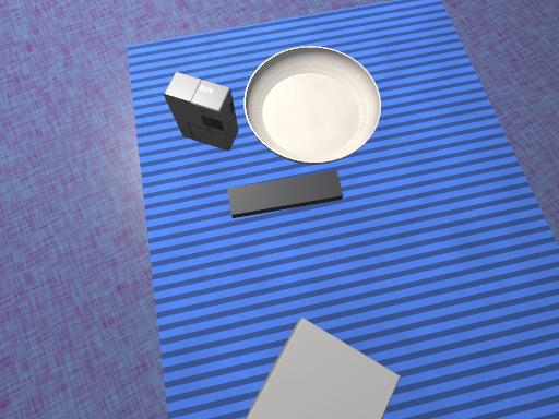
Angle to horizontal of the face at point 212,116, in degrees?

90 deg

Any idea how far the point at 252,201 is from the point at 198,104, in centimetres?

8.7 centimeters

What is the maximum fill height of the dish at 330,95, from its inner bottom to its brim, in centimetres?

1.9 centimeters

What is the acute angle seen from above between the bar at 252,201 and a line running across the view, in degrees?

10 deg

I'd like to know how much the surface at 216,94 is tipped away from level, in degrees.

0 deg

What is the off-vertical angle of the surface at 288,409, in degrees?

90 deg

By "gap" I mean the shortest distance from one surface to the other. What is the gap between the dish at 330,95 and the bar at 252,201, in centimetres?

0.7 centimeters

